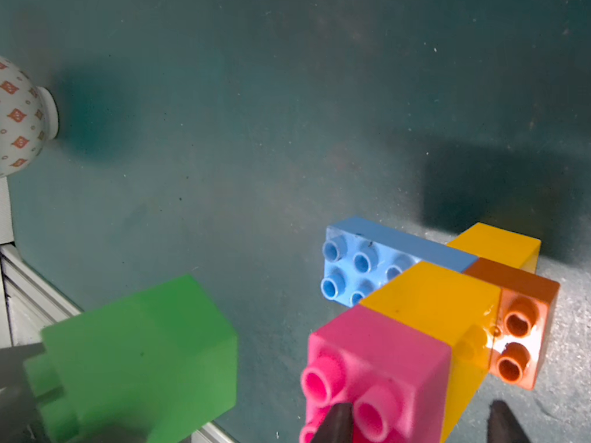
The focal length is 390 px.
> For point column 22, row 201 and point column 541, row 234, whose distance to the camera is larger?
Point column 22, row 201
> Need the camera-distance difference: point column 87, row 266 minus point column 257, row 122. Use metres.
0.229 m
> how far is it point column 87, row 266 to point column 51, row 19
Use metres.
0.232 m
